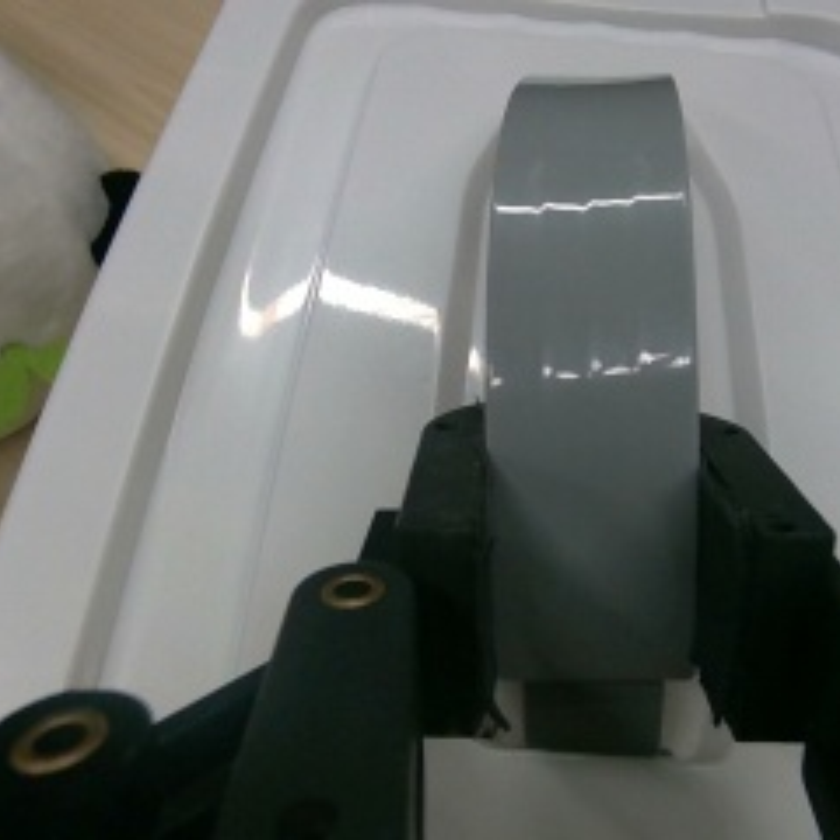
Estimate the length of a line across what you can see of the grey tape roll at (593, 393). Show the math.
Real size ~ 2.5 cm
Opposite edges: (491, 381), (694, 381)
Size in pixels = 694 - 491 = 203 px
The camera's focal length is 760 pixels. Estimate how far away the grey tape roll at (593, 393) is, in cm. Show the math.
Distance from the camera = focal length * real size / size in pixels = 760 * 2.5 / 203 = 9.4 cm
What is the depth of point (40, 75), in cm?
34.6
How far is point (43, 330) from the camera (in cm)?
22.0
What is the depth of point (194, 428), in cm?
18.1
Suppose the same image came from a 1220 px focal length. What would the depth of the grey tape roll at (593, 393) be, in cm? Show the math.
Distance from the camera = focal length * real size / size in pixels = 1220 * 2.5 / 203 = 15.0 cm
